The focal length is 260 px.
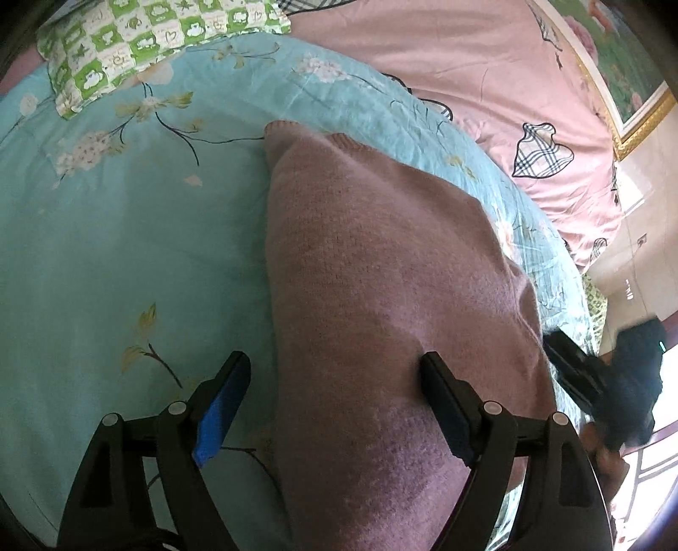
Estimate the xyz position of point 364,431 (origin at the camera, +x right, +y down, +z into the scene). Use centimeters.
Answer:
(1.1, 5.4, 8.5)

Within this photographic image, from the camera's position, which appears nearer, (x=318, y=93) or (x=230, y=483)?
(x=230, y=483)

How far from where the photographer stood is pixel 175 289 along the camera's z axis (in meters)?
0.123

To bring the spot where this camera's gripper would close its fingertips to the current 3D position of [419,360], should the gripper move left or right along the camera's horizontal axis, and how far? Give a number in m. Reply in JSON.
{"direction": "right", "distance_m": 0.038}

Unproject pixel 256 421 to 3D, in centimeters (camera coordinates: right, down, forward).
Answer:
(-3.8, 6.8, 11.4)

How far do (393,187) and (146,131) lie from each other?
210 millimetres

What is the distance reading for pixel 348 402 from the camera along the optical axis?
9.1 cm

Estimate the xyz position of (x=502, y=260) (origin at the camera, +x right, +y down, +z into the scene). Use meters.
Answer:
(0.141, -0.020, 0.187)

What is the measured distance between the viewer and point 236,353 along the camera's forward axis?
10.4cm

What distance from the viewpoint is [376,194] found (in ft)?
0.518

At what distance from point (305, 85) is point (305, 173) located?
0.205 meters

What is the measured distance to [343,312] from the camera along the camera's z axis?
4.25 inches

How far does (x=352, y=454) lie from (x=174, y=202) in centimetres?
17.0

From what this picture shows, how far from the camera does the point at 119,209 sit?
0.120 metres

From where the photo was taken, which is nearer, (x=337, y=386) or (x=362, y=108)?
(x=337, y=386)

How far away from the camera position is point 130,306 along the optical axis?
4.16 inches

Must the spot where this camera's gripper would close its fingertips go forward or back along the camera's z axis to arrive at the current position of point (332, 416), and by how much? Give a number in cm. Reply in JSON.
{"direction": "back", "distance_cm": 4.2}

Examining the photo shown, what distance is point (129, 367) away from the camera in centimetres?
9.3

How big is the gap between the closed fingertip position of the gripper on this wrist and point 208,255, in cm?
9.0

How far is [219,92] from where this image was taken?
0.199 m

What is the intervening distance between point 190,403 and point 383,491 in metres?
0.077

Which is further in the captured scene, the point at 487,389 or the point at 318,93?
the point at 318,93

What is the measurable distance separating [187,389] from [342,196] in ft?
0.427

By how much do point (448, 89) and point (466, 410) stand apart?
0.516m

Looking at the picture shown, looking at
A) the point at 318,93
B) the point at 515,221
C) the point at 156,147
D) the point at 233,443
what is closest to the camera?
the point at 233,443

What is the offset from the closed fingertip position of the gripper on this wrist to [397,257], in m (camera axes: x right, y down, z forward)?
(0.034, -0.049, 0.005)

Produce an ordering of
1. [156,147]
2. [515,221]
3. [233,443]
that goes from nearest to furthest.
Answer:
[233,443] → [156,147] → [515,221]
